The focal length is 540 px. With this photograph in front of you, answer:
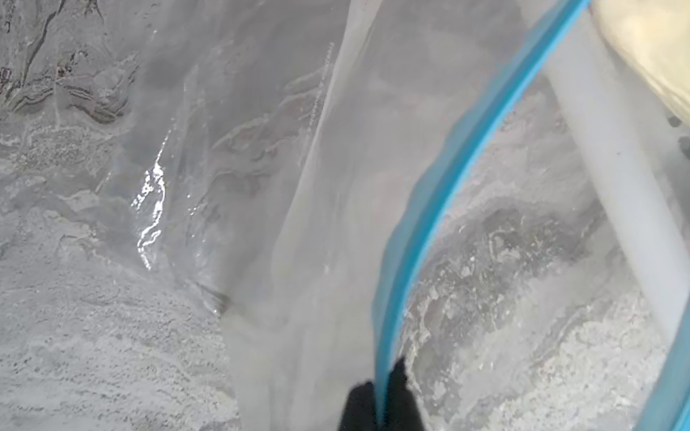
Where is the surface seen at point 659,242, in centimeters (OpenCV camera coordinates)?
(9.7, 0.7, 16.3)

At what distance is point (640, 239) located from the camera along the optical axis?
165 mm

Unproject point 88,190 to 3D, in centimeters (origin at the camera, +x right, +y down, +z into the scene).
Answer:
(-16.4, -1.9, 36.9)

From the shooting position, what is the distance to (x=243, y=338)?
12.97 inches

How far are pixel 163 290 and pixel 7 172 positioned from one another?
14.8 cm

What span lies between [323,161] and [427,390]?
0.125m

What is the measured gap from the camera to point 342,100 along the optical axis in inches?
12.18

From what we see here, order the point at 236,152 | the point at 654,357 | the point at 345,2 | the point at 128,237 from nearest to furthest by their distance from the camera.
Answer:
the point at 654,357 < the point at 345,2 < the point at 236,152 < the point at 128,237

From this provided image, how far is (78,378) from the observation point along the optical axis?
0.367m

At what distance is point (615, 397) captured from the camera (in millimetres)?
263

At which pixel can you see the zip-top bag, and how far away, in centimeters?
(213, 33), 33.9 centimeters

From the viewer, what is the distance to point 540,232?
27.3 cm

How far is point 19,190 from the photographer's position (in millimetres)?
388

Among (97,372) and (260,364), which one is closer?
(260,364)

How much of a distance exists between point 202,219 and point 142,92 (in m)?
0.091

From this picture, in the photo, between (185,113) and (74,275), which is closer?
(185,113)

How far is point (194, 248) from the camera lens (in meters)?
0.341

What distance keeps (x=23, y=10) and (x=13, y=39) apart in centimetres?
2.0
